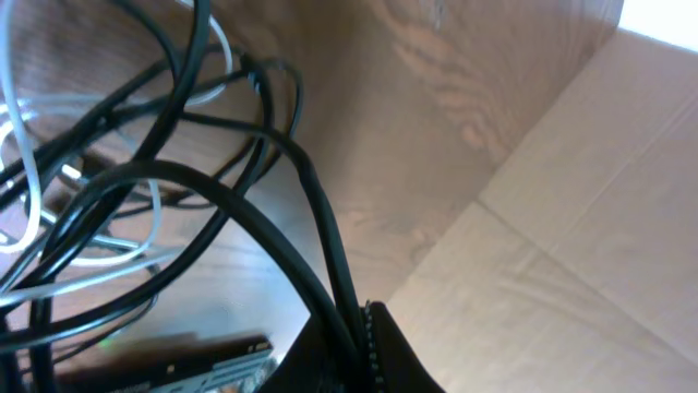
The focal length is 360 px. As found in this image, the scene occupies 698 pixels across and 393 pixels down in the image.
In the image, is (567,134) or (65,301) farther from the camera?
(567,134)

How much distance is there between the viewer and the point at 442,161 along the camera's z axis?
51.3 cm

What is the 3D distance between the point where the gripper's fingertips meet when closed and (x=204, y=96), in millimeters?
177

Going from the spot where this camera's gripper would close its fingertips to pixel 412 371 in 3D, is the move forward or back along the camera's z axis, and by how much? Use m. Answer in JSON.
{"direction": "back", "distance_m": 0.035}

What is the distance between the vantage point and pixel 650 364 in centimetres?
55.4

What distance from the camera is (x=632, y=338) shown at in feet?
1.866

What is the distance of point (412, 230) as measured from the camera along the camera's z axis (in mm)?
617

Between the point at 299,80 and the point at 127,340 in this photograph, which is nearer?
the point at 299,80

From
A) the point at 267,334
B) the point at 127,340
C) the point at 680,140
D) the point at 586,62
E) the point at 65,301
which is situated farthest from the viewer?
the point at 586,62

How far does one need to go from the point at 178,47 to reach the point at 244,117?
0.066 metres

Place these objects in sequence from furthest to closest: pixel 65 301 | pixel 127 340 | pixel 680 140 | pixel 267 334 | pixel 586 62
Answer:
pixel 586 62, pixel 680 140, pixel 267 334, pixel 127 340, pixel 65 301

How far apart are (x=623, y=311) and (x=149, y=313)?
68.8cm

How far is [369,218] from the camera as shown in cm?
48.0

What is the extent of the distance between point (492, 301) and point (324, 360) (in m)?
0.700

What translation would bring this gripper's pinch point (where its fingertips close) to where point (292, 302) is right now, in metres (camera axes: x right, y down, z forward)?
(-0.080, 0.112, 0.392)

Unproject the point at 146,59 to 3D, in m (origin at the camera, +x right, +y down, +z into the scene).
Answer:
(-0.109, -0.073, 0.187)

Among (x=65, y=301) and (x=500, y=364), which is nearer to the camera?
(x=65, y=301)

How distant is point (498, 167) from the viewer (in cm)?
70.7

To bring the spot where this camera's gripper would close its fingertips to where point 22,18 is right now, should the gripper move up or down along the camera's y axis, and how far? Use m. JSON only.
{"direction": "up", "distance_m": 0.108}

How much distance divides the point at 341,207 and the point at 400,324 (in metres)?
0.464

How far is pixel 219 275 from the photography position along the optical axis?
344 mm

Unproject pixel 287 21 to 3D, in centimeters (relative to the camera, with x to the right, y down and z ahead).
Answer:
(-4.1, -11.1, 22.4)

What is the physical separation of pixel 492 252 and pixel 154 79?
0.659 m

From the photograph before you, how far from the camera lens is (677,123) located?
577mm

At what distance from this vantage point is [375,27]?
274 millimetres

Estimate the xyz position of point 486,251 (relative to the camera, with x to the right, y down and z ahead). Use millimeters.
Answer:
(270, 109, 703)

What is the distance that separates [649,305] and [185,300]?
0.680 metres
